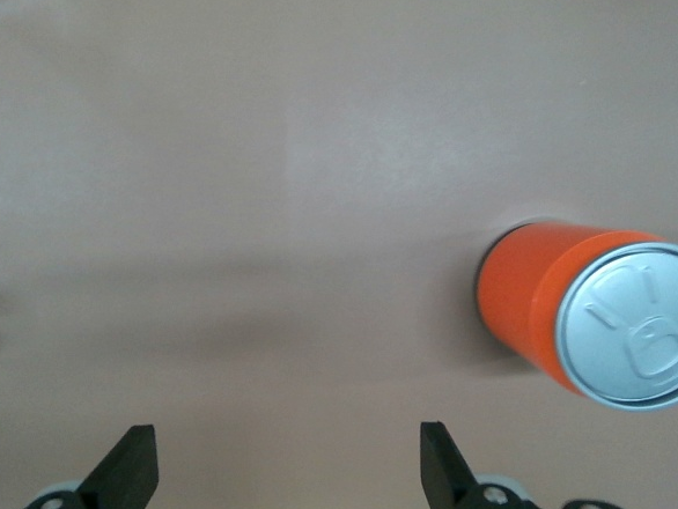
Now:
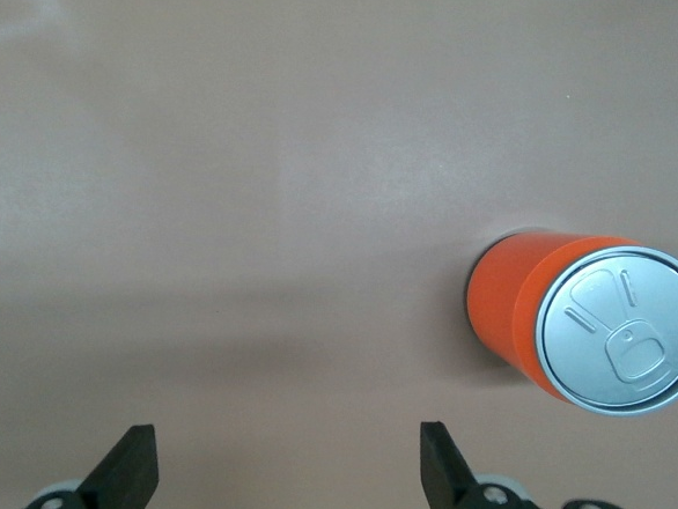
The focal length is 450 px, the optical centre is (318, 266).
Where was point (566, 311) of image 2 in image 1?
[587, 308]
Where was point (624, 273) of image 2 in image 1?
[646, 270]
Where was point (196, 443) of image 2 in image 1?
[203, 437]
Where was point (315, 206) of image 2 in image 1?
[323, 196]
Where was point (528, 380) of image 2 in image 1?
[535, 369]
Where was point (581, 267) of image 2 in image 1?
[604, 264]
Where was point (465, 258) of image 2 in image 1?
[475, 249]
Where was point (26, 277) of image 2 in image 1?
[22, 270]
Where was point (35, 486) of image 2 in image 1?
[39, 482]
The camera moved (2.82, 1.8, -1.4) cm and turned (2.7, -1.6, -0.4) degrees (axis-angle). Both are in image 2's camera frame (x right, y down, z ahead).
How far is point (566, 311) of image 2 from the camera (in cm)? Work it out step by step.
Same point in image 1: (587, 308)
Lens distortion: small
Without the rotation = (587, 308) rotated by (-2.7, 1.6, 0.4) degrees = (606, 332)
Shift in x = 606 - 566 = 40 px
Pixels from centre = 606 - 318 = 288 px
Depth = (focal length * move right - pixels from centre * move ahead) / shift = (450 * 2.82 - 288 * (-1.4)) / 40 = (1269 - (-403.2)) / 40 = 1672.2 / 40 = 41.8 cm
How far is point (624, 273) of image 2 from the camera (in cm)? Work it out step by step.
Same point in image 1: (646, 270)
Lens distortion: small
Without the rotation = (646, 270) rotated by (-2.7, 1.6, 0.4) degrees = (666, 294)
Shift in x = 666 - 624 = 42 px
Pixels from centre = 666 - 318 = 348 px
Depth = (focal length * move right - pixels from centre * move ahead) / shift = (450 * 2.82 - 348 * (-1.4)) / 42 = (1269 - (-487.2)) / 42 = 1756.2 / 42 = 41.8 cm
